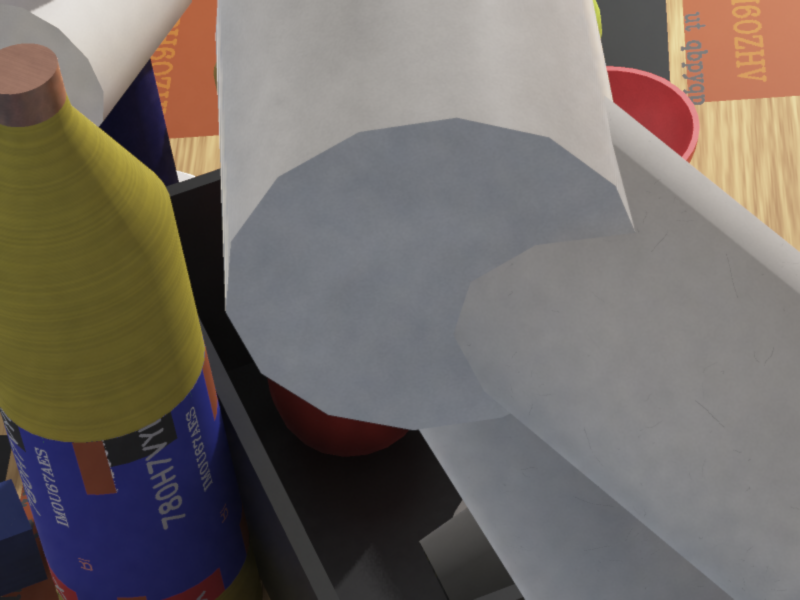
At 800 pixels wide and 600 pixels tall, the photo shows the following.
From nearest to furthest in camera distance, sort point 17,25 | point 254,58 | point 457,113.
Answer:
point 457,113
point 254,58
point 17,25

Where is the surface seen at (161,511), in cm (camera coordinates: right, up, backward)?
(-9.8, -8.7, -114.3)

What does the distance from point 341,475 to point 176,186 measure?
15.4 centimetres

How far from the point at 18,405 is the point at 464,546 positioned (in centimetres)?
19.0

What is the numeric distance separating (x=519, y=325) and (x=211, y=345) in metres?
0.519

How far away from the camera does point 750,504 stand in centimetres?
67.3

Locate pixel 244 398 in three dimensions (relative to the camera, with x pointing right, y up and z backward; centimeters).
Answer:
(-7.5, -4.7, -133.3)

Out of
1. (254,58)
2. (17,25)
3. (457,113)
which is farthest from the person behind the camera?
(17,25)

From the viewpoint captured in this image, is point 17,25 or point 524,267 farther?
point 17,25

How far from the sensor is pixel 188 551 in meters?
1.166

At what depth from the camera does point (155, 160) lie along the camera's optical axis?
1.327 metres

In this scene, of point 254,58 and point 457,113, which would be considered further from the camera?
point 254,58

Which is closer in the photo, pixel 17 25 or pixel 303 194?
pixel 303 194

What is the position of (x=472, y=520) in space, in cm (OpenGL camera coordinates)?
(3.0, -9.1, -114.3)

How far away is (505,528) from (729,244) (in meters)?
0.140

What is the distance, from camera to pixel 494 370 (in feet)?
2.288

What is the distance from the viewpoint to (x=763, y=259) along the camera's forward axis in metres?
0.686

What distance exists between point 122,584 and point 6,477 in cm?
16.9

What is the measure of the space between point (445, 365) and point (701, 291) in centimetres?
7.1

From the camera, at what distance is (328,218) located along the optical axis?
0.670 metres

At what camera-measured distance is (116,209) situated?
1058 millimetres

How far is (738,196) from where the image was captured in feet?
4.591

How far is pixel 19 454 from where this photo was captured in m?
1.139
